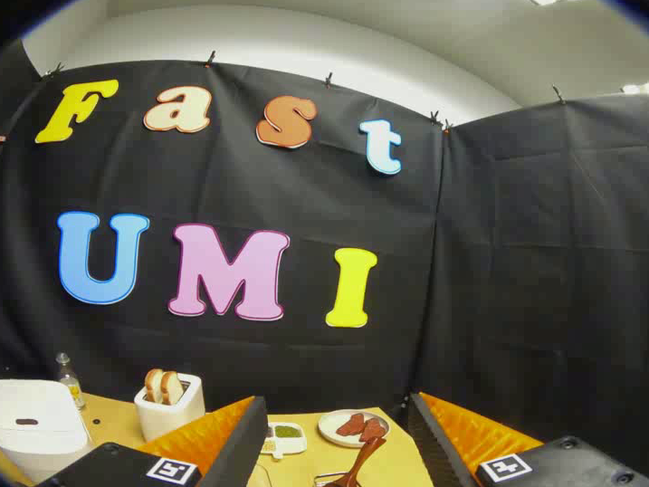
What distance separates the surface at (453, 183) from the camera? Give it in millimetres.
1218 millimetres
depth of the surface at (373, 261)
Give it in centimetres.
105.6 centimetres
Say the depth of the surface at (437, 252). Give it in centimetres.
116.8 centimetres
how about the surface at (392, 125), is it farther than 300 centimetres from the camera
No
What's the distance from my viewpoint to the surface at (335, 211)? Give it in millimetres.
1023 millimetres
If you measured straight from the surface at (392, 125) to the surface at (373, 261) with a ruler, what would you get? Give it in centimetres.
72.3 centimetres
